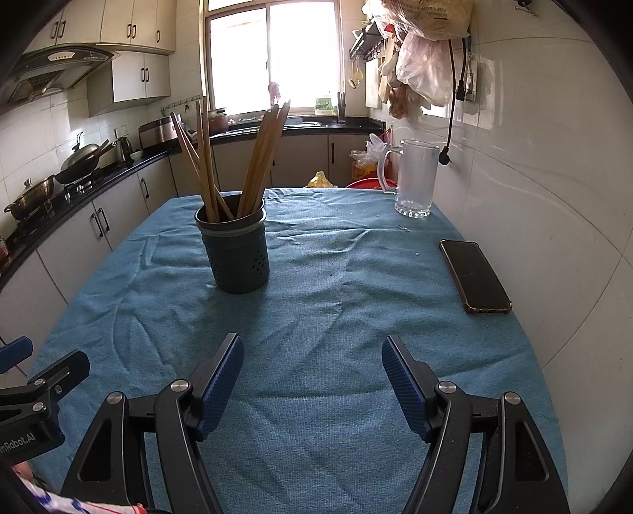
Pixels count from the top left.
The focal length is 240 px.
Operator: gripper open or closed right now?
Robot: The gripper in front is open, with a wide gap between its two fingers.
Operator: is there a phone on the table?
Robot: Yes, a dark phone is lying near the right edge of the table.
Operator: does the point at column 285, row 232 sit closer to the lens than the wooden chopsticks seen at column 256, row 169 does
True or false?
Robot: false
Operator: the depth at the point at column 497, row 306? Answer in centimeters.
Robot: 24.7
Operator: closest to cam between the point at column 229, row 188 and the dark perforated cylindrical holder seen at column 236, row 253?
Robot: dark perforated cylindrical holder seen at column 236, row 253
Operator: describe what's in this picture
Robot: A kitchen with a blue-covered table holding a dark cup of wooden chopsticks, a clear glass mug and a phone, with black gripper fingers in the foreground and cabinets, a stove and a window behind.
